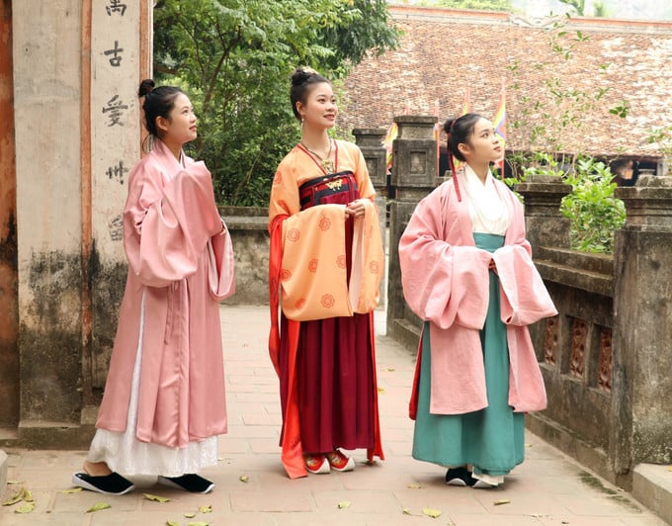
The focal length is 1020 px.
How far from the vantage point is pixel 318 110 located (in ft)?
17.1

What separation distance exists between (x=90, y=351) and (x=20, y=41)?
172 cm

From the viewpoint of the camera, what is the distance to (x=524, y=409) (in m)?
5.04

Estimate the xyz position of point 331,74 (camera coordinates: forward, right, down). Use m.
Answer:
(17.36, -0.08, -3.21)

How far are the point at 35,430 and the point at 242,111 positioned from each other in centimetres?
891

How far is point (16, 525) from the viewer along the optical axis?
4289mm

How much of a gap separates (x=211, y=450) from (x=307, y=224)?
1.23m

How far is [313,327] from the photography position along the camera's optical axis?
5.29 meters

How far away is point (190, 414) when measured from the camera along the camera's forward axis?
4691mm

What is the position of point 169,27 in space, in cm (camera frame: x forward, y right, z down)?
(1405, -230, -325)

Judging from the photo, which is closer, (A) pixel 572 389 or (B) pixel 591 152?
(A) pixel 572 389

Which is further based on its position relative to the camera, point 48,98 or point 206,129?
point 206,129

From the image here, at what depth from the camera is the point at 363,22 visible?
18.5 meters

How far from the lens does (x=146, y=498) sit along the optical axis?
15.4 ft

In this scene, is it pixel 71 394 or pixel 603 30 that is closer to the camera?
pixel 71 394

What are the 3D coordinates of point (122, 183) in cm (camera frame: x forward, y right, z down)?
(551, -116, -43)

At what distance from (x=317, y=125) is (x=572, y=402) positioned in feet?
6.98

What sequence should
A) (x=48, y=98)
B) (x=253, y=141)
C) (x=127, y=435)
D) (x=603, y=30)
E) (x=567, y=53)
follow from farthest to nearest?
1. (x=603, y=30)
2. (x=253, y=141)
3. (x=567, y=53)
4. (x=48, y=98)
5. (x=127, y=435)

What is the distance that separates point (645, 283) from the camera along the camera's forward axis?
4836 millimetres

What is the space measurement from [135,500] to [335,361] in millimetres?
1257

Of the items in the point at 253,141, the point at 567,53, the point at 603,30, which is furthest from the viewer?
the point at 603,30

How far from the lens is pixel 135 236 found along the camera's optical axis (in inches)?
183

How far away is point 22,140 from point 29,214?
0.39 meters
